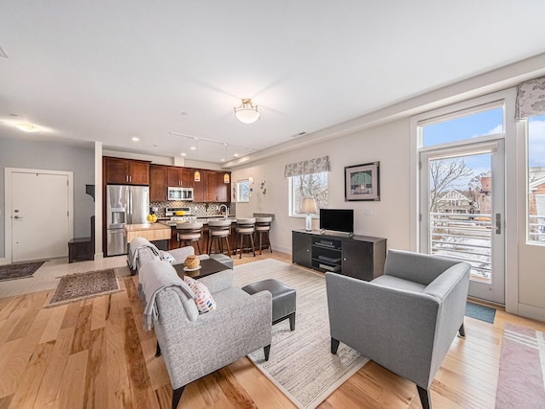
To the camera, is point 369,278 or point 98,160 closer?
point 369,278

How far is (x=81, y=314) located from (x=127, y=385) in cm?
157

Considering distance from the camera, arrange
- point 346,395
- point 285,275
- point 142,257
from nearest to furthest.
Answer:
point 346,395, point 142,257, point 285,275

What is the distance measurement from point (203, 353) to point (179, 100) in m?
3.06

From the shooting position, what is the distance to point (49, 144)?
501 cm

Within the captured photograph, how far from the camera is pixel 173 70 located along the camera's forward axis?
233 cm

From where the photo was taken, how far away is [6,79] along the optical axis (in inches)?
95.5

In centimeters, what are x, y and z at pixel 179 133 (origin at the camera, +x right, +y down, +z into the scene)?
(-197, -150, 449)

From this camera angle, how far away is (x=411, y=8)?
1652 mm

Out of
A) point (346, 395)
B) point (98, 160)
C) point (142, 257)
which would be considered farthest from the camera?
point (98, 160)

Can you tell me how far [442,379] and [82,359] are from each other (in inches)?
115

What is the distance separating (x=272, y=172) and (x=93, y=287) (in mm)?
4567

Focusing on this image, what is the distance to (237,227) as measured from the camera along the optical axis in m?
5.25

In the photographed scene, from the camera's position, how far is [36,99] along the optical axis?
2891mm

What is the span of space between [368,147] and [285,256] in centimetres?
307

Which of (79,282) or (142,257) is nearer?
(142,257)

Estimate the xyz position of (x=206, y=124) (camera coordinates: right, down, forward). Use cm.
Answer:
(-124, -149, 396)

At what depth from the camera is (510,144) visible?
8.59 feet

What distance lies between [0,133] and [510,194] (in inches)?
345

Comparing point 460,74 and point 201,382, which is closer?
point 201,382

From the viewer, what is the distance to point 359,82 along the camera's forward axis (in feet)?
8.84

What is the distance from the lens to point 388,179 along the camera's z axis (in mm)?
3714

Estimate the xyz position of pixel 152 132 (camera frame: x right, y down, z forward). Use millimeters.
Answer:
(-2487, -1485, 4377)
